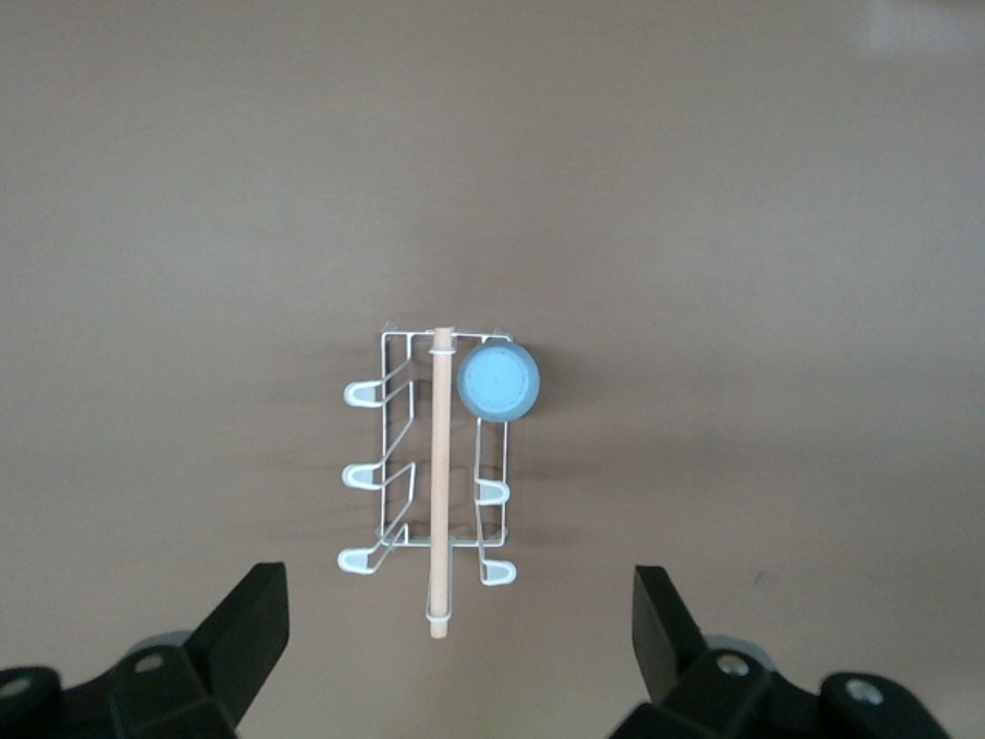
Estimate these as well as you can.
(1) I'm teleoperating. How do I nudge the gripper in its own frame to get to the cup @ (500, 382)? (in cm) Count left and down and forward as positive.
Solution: -1.3, -3.0, 31.0
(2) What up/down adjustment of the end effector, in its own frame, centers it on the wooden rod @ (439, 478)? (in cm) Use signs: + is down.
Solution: 4.3
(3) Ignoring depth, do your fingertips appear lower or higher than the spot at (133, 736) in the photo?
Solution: higher
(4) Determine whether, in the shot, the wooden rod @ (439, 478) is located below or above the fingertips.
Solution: above
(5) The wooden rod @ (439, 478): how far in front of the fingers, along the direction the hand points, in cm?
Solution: 29.6
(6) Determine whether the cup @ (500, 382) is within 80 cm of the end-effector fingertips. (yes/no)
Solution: yes
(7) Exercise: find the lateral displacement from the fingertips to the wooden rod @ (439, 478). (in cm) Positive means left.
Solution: 3.5
